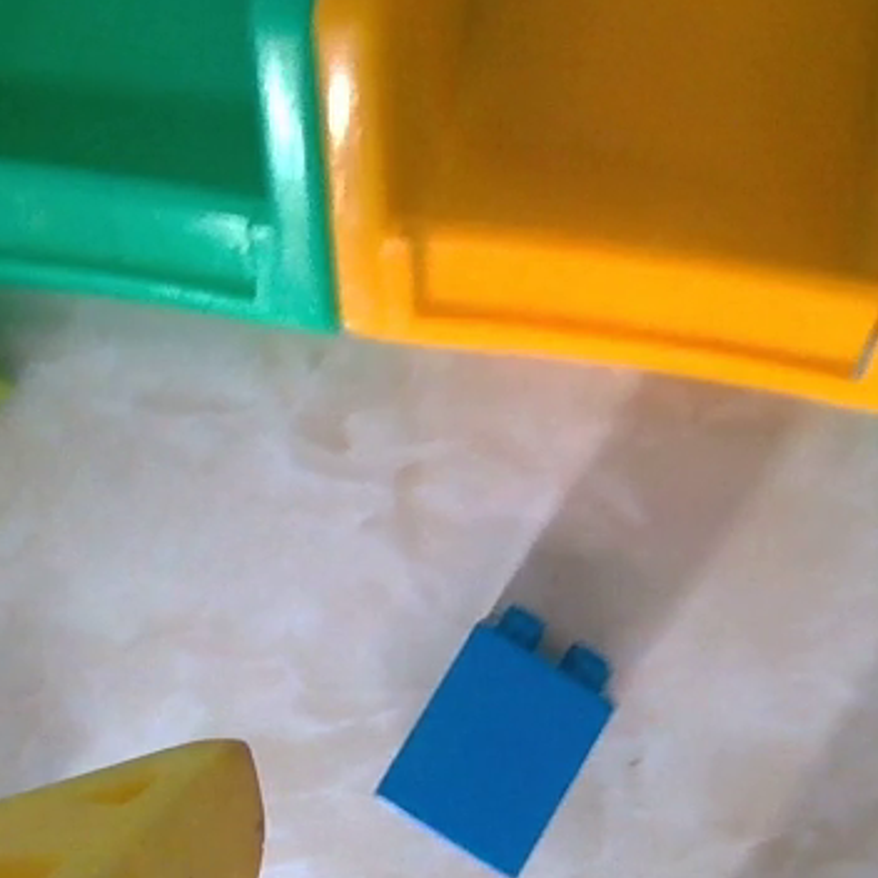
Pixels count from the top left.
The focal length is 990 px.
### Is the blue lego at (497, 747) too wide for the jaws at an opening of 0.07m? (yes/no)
no

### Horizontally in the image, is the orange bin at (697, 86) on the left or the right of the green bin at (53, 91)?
right

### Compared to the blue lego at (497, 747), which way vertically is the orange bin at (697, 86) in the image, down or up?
up

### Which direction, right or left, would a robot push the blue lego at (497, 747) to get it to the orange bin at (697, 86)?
right

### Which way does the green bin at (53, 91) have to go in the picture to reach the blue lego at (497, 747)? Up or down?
down

